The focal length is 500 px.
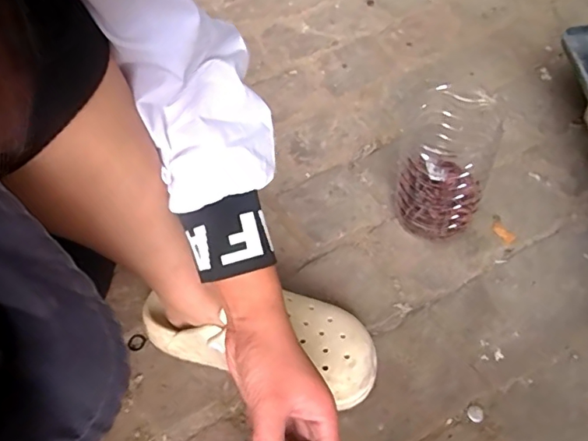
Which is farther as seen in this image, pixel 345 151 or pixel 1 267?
pixel 345 151

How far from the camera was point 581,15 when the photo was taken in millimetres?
857

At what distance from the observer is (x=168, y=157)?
1.175 feet

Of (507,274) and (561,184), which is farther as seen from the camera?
(561,184)

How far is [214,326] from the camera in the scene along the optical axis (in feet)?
1.550

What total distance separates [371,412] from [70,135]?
376 mm

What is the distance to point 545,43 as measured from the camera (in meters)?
0.816

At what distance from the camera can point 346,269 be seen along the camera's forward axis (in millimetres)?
592

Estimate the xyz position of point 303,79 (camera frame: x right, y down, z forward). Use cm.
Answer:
(1.5, -23.5, 84.0)

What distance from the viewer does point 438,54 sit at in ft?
2.762

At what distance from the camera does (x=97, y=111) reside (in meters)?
0.279

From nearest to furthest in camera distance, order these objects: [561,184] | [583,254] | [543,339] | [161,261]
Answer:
[161,261], [543,339], [583,254], [561,184]

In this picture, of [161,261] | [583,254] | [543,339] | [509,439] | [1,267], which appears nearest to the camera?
[1,267]

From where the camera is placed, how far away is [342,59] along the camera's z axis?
2.794 ft

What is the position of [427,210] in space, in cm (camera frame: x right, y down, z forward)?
(14.9, -1.1, 56.1)

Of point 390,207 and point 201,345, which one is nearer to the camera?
point 201,345

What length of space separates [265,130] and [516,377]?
355 millimetres

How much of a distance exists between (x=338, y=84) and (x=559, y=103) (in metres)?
0.327

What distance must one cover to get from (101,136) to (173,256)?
0.138 m

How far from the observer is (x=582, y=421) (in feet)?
1.528

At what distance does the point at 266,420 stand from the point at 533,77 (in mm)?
688

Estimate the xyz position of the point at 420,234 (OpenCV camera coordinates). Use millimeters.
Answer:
(150, 16, 593)

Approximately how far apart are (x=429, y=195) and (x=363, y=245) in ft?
0.354
